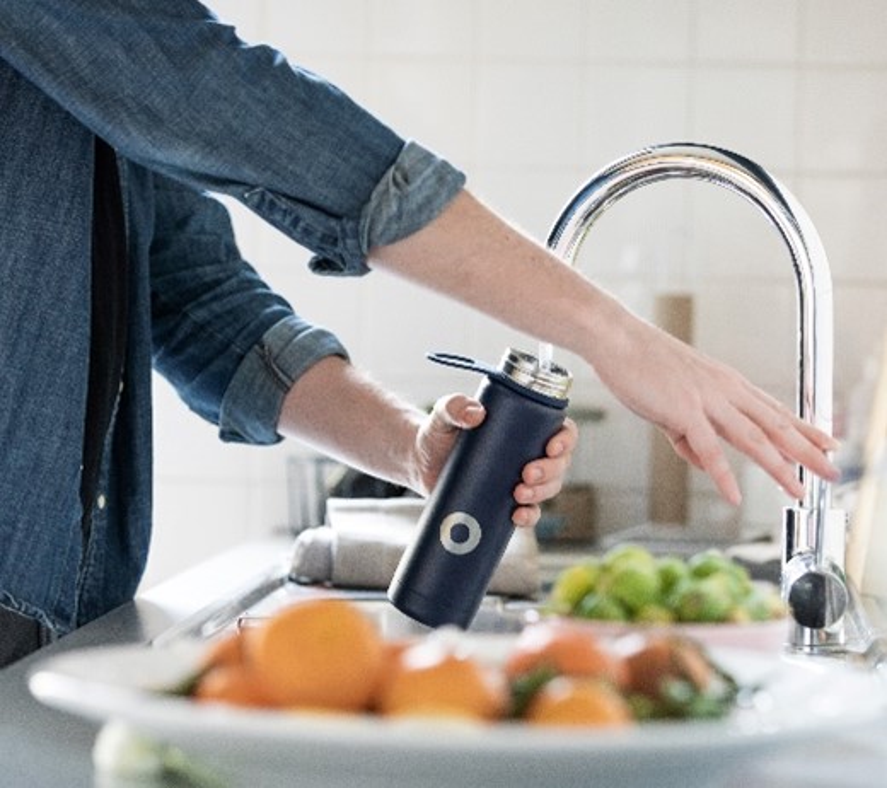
Q1. What's the distance from my viewpoint to the cloth towel near (384, 544)? No need to be exact. Tell me briefly.
A1. Its depth is about 10 feet.

Q2. What's the distance from my viewpoint to the shirt cuff near (400, 205)? No need to be exact. Tell me briefly.
A2. Its depth is about 7 feet.

Q3. What's the distance from my viewpoint to the navy blue water bottle near (478, 492)? No need to be exact. Tell me briefly.
A3. Its depth is about 7 feet.

Q4. What's the distance from my viewpoint to the surface at (637, 391)? No need to be exact. Tell me briefly.
A4. Its depth is about 7 feet.

Q5. What's the distance from my viewpoint to the surface at (360, 677)? No need to be exact. Tell me briefly.
A5. Its depth is about 5 feet.

